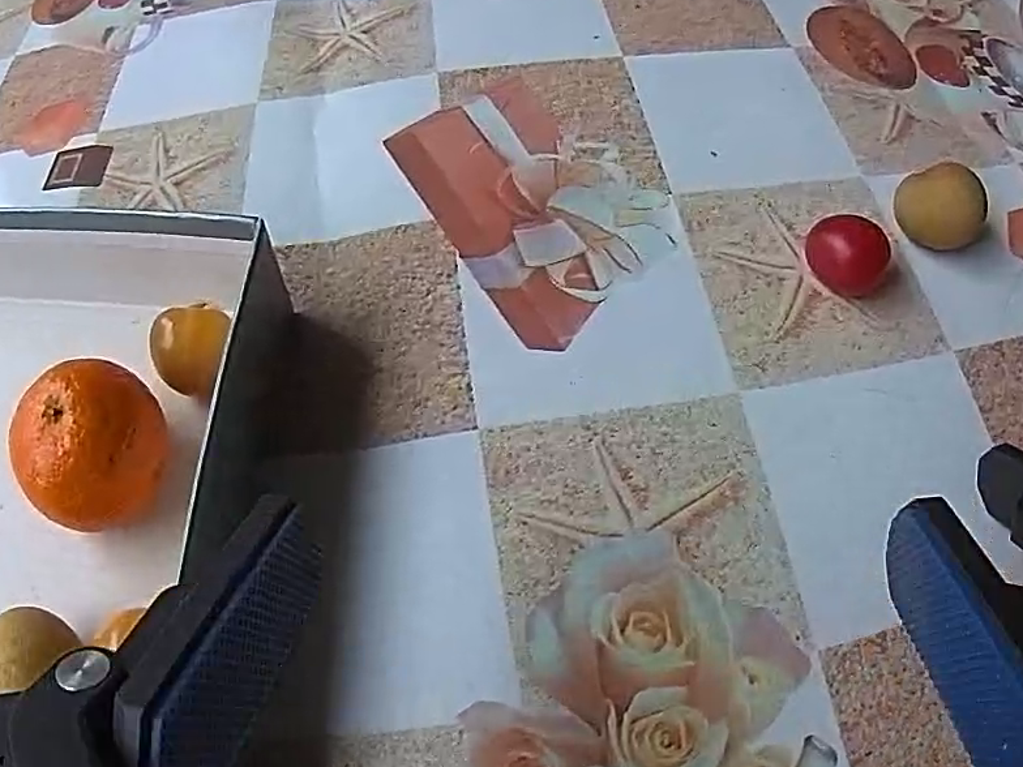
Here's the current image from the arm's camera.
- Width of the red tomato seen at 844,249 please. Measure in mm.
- 23 millimeters.
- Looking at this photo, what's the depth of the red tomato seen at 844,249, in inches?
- 8.0 inches.
